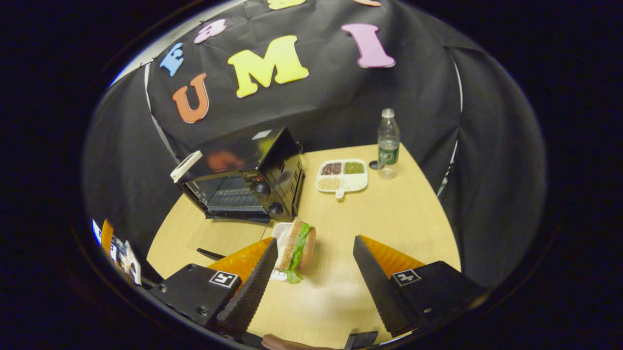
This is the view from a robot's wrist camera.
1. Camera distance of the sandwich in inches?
8.7
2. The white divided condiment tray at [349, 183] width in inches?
6.3
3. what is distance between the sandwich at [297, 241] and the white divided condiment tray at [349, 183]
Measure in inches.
11.1
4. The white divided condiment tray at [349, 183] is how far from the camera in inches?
17.8
